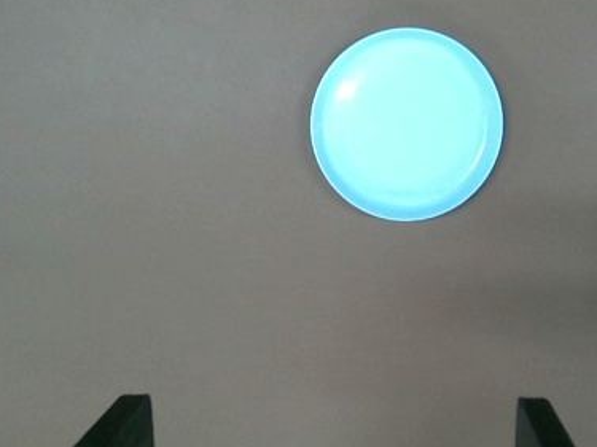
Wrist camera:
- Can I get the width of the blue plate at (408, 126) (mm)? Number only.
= 187
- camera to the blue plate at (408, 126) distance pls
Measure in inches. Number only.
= 24.0
